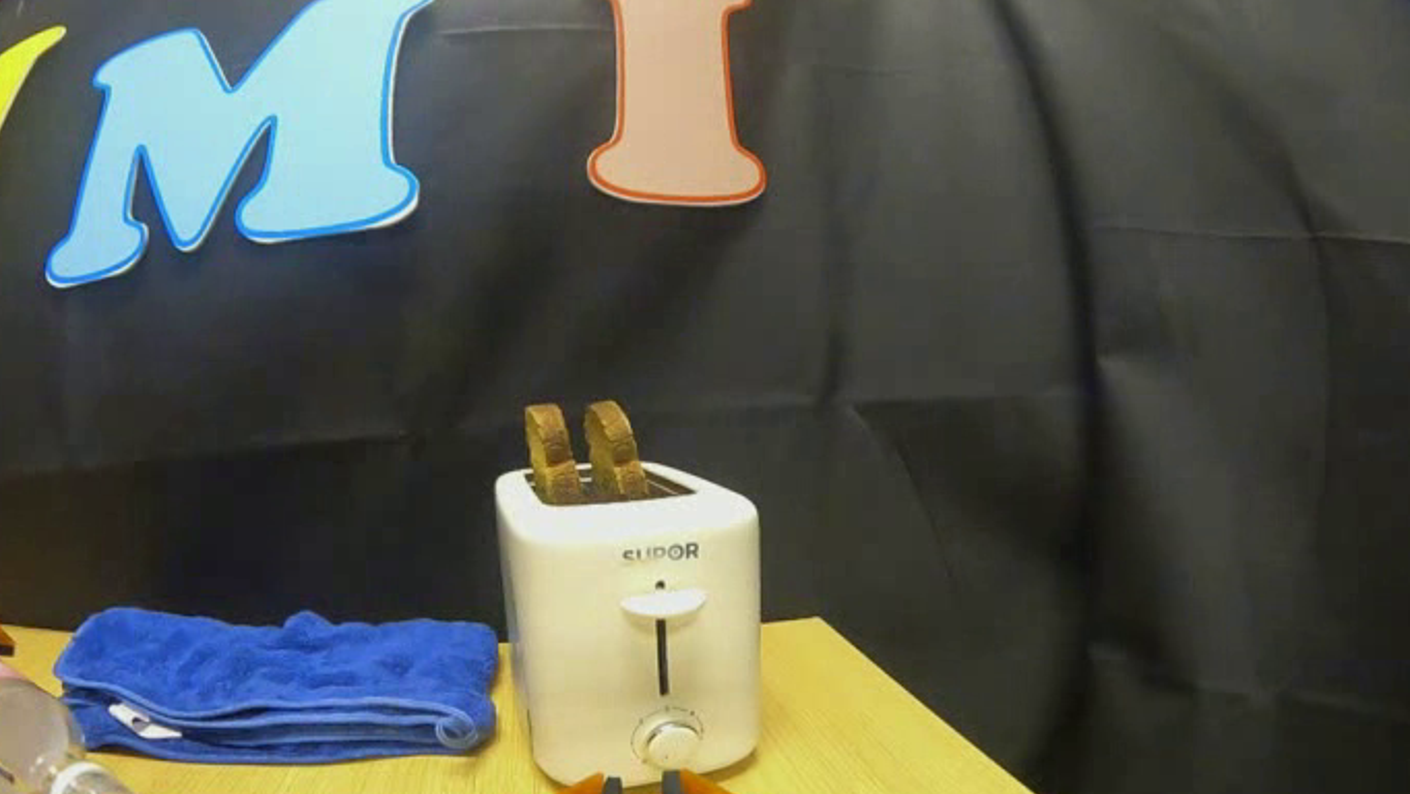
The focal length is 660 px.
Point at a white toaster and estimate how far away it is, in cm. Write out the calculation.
Pixel: (635, 567)
Endpoints: (509, 633), (759, 614)
Apparent size = √((759 − 509)² + (633 − 614)²) = 251 px
Actual size ≈ 12.3 cm
Distance from the camera = focal length × actual size / apparent size = 660 × 12.3 / 251 = 32.3 cm
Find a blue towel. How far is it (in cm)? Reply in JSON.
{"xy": [185, 687], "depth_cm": 36.4}
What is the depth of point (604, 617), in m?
0.299
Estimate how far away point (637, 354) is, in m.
0.532
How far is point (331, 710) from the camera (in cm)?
35.1
